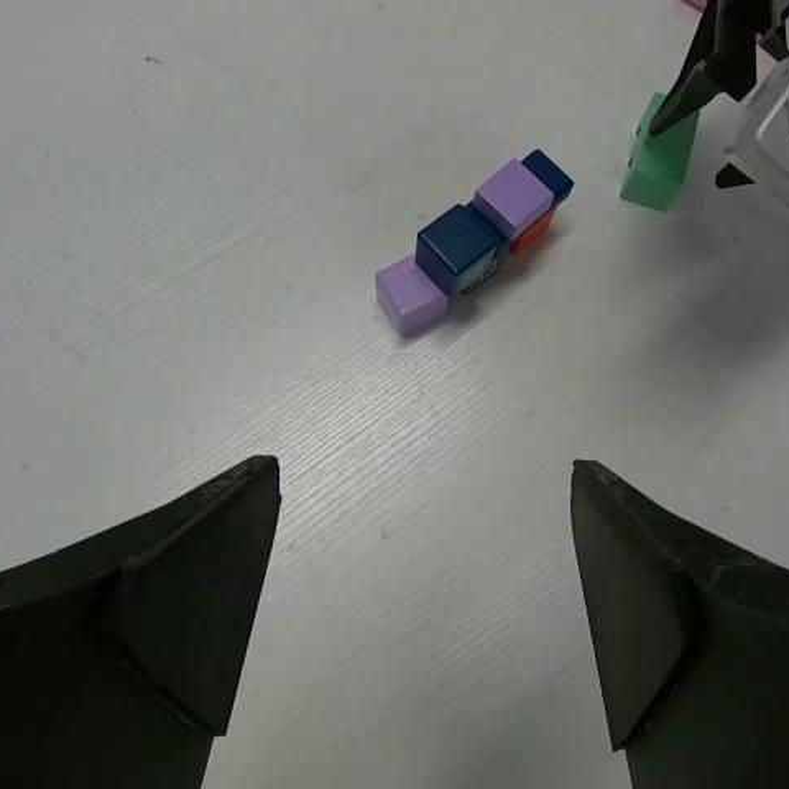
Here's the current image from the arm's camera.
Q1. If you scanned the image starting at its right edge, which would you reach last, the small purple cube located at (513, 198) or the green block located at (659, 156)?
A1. the small purple cube

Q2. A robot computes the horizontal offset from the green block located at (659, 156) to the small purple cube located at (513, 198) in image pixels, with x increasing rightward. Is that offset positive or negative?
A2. negative

